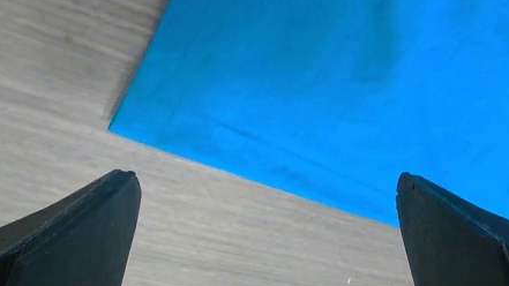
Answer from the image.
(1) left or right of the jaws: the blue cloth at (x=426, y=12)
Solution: right
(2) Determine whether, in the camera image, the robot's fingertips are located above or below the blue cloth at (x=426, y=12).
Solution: below
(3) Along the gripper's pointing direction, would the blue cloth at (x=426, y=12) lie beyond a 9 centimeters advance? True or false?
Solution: false
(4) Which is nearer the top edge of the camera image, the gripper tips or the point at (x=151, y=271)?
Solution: the gripper tips
